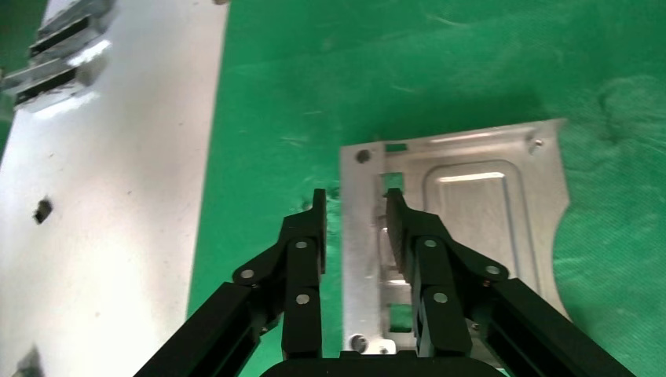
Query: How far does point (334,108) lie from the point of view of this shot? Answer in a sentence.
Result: The z-distance from the camera to point (334,108) is 25.7 centimetres.
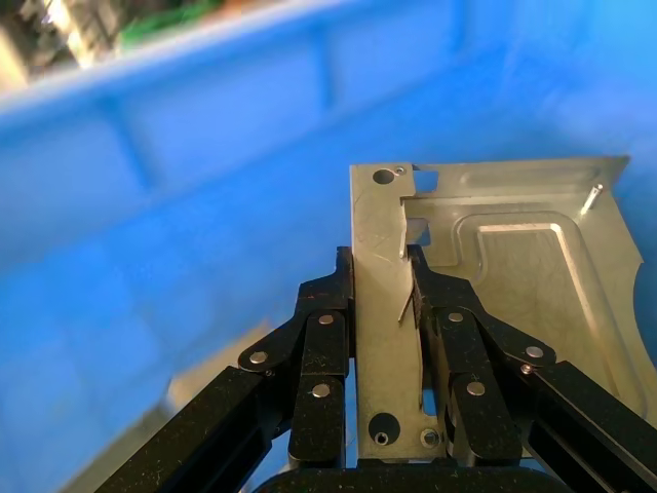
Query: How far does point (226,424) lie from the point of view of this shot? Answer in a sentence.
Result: The z-distance from the camera to point (226,424) is 9.0 centimetres.
